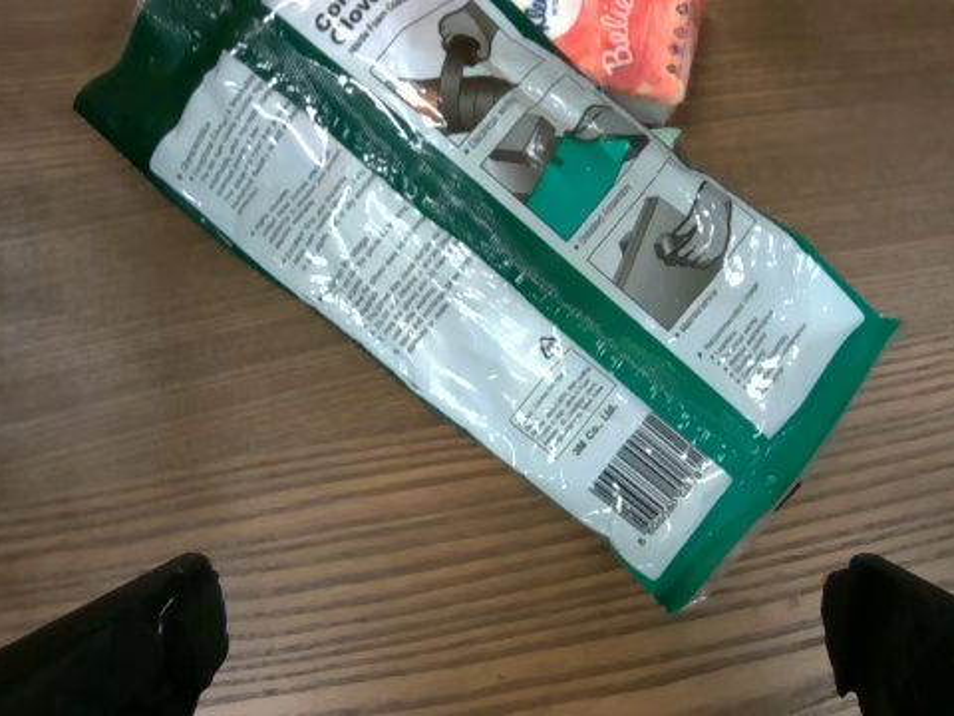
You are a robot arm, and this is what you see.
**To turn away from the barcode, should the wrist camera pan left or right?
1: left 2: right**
1: left

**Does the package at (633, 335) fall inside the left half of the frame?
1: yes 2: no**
2: no

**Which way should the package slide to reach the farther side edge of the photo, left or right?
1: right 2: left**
2: left

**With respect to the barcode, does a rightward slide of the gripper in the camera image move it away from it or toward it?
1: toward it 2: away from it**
1: toward it

